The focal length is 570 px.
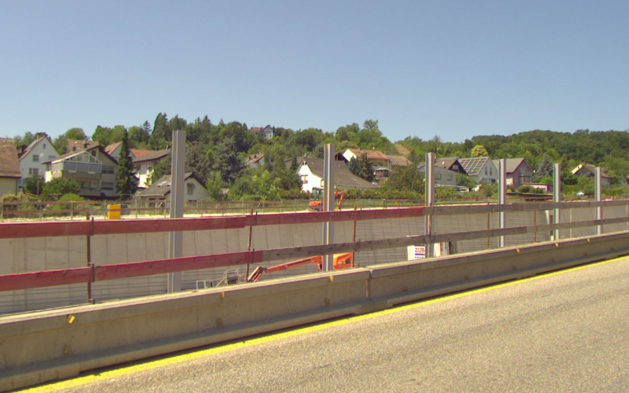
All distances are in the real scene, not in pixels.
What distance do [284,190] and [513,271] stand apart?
64445 millimetres

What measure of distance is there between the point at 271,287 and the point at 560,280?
1282 inches

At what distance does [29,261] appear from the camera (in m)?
30.2

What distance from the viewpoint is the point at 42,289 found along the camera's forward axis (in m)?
30.4

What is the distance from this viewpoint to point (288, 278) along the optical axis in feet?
141

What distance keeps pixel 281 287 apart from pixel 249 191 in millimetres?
31262

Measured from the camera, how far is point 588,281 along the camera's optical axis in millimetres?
9389

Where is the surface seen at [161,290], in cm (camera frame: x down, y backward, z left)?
(570, -3547, 968)

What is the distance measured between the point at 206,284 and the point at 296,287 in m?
6.17

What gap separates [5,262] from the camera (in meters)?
29.3

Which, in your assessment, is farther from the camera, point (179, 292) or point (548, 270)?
point (179, 292)

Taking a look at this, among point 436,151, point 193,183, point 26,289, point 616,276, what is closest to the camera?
point 616,276

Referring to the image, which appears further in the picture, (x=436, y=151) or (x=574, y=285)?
(x=436, y=151)

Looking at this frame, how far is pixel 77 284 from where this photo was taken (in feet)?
104

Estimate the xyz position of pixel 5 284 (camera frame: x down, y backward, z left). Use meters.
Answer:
(4.48, -29.13, 16.34)

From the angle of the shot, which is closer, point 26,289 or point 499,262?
point 499,262

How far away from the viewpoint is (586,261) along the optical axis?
38.4 feet

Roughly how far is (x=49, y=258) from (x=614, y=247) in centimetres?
2799

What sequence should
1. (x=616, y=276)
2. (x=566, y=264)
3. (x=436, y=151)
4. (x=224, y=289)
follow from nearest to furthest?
1. (x=616, y=276)
2. (x=566, y=264)
3. (x=436, y=151)
4. (x=224, y=289)

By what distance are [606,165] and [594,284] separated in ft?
79.2

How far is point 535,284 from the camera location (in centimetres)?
901

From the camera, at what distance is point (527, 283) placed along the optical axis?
357 inches

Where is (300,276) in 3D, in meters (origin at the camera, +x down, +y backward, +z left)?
(4.86, -36.58, 0.96)
